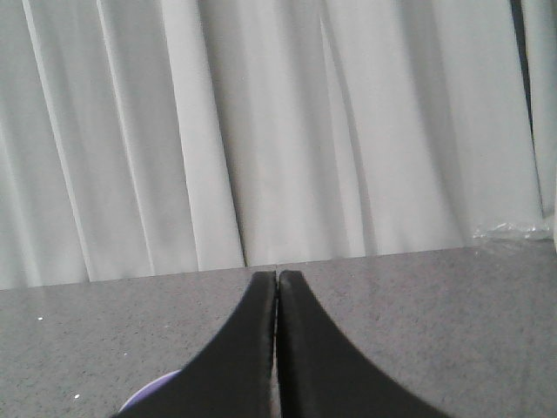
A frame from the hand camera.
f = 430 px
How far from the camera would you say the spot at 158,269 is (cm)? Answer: Depth: 87.1 centimeters.
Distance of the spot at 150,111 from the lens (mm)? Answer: Close to 800 millimeters.
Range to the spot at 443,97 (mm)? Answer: About 772 millimeters from the camera.
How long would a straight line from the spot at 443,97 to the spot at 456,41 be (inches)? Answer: Best guess: 3.7 inches.
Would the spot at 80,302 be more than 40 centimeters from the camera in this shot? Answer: yes
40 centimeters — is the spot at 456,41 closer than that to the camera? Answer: no
